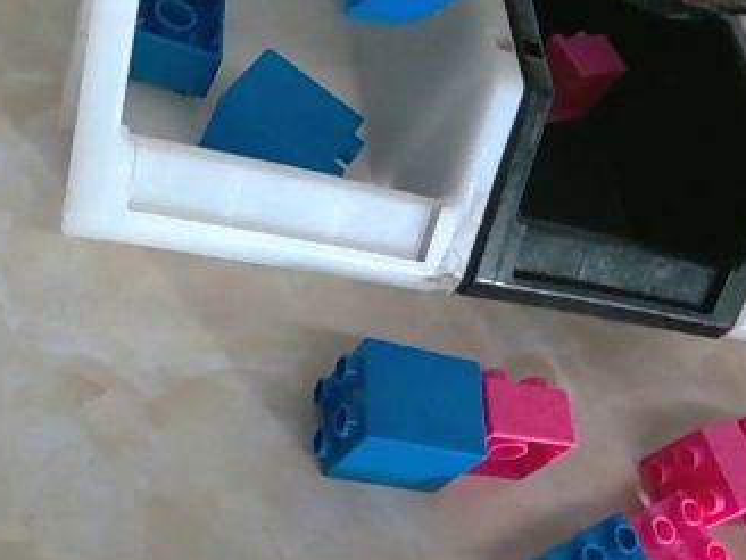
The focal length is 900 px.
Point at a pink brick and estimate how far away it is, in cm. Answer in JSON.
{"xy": [581, 67], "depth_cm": 36.3}
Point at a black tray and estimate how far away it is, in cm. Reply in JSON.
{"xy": [633, 283], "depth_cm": 31.6}
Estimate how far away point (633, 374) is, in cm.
34.8
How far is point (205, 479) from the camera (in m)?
0.249
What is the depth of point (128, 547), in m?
0.231
